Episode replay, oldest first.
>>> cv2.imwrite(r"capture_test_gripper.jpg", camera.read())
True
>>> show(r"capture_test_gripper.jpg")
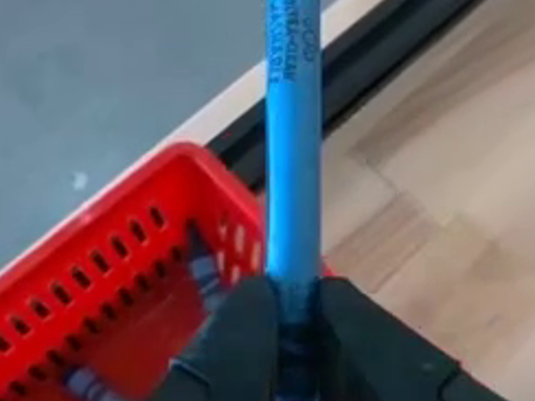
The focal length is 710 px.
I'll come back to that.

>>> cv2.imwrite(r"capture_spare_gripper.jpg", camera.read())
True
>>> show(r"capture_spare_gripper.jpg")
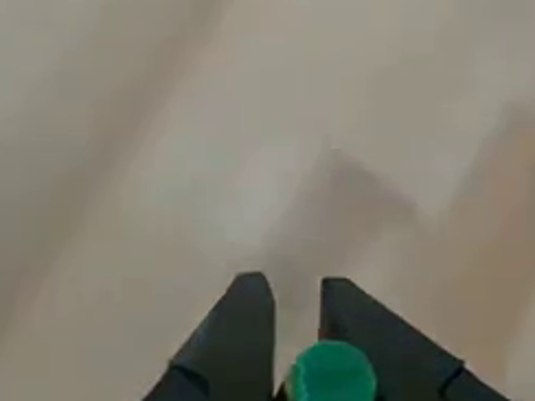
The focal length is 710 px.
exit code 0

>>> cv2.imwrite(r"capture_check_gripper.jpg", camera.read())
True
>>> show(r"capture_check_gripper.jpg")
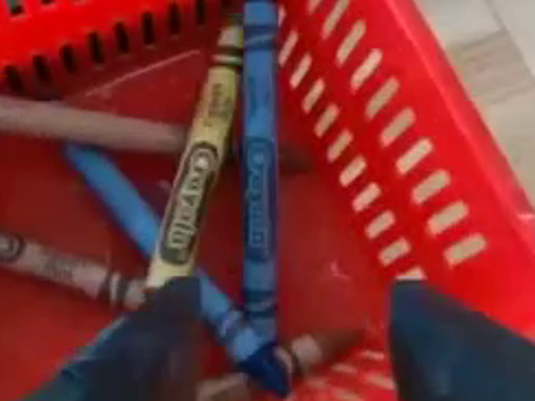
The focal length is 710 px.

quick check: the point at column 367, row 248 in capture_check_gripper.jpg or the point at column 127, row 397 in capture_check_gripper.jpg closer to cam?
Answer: The point at column 127, row 397 in capture_check_gripper.jpg.
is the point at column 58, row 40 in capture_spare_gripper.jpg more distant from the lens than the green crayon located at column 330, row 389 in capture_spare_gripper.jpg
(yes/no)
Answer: Yes.
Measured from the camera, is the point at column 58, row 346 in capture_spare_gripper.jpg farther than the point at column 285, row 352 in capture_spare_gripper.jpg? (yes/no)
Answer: Yes.
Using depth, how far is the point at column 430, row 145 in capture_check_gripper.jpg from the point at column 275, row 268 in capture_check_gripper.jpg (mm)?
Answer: ~45 mm.
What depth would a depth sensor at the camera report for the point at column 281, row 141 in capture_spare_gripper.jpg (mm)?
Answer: ~224 mm.
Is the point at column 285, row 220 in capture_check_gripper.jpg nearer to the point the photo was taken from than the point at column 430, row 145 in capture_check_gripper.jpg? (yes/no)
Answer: No.
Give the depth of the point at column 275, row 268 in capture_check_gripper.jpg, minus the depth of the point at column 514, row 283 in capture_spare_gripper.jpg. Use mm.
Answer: -76 mm.
